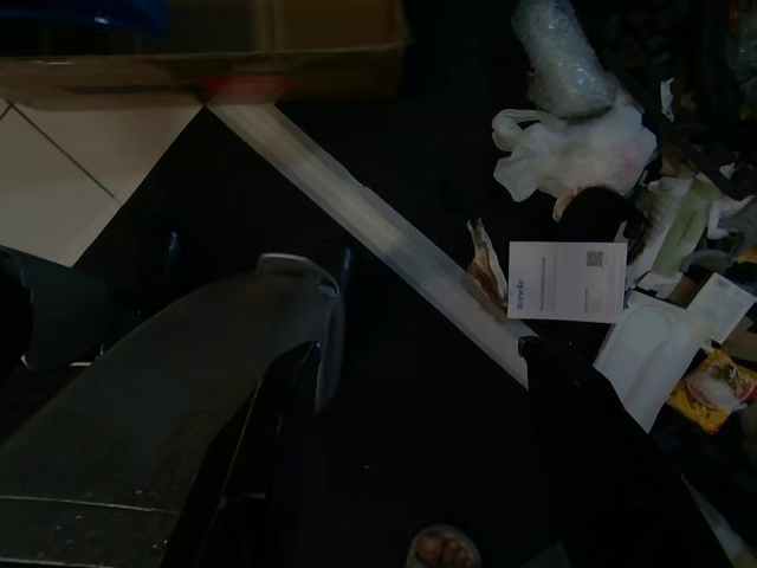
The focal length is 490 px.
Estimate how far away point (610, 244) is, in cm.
59.9
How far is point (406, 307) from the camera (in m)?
0.661
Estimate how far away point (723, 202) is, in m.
0.602
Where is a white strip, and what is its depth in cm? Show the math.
Pixel: (356, 207)
Endpoints: (367, 247), (396, 213)
Size in pixels = sqrt((396 - 367)^2 + (247 - 213)^2) = 45 px
True size ≈ 6.0 cm
Distance from the camera = focal length * true size / size in pixels = 490 * 6.0 / 45 = 65.3 cm
